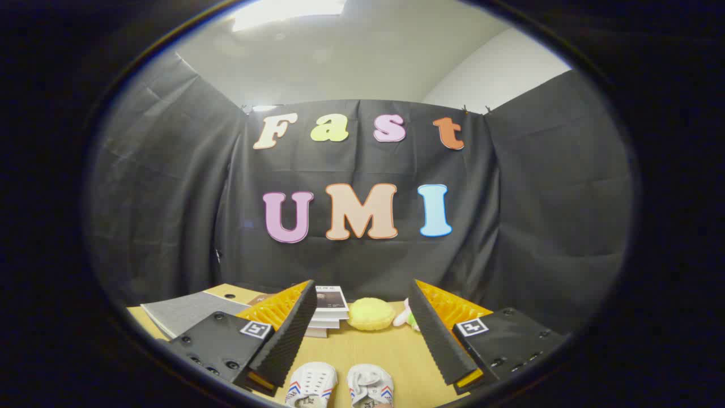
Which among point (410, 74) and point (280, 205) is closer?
point (280, 205)

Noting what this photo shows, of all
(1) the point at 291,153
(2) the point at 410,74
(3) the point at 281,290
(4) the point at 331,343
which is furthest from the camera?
(2) the point at 410,74

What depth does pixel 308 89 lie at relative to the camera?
2.086 metres

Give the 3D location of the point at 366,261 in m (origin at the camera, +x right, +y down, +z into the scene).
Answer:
(-0.006, 0.300, 0.935)

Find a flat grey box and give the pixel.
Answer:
(184,311)

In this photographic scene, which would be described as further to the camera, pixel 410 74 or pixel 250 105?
pixel 410 74

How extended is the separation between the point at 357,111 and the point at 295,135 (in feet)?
1.535

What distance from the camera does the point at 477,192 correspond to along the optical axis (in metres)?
0.975

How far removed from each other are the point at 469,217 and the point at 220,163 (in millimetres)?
1625

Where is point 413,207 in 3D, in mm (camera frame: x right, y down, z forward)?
(254, -25, 996)

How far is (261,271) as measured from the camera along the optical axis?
911 mm

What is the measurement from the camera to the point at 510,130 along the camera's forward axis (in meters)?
0.877

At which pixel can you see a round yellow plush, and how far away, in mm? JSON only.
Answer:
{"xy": [371, 314], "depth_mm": 492}

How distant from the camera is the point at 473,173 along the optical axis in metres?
1.029

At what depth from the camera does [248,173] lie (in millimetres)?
1021

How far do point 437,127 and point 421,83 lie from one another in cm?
209.3

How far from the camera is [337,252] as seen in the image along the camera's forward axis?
950 millimetres

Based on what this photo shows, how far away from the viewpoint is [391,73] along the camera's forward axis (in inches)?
79.67

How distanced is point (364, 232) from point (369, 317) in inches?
21.31
